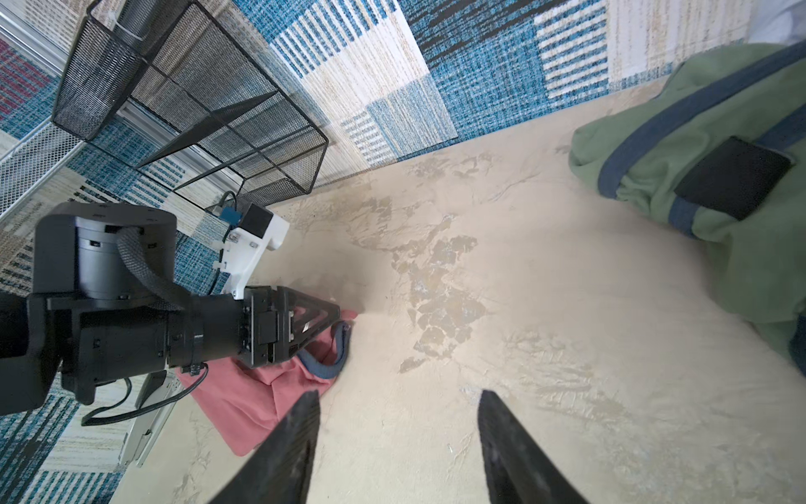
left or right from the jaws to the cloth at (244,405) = Left
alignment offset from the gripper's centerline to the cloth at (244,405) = Left: 20 centimetres, then down: 24 centimetres
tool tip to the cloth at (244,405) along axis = 18 centimetres
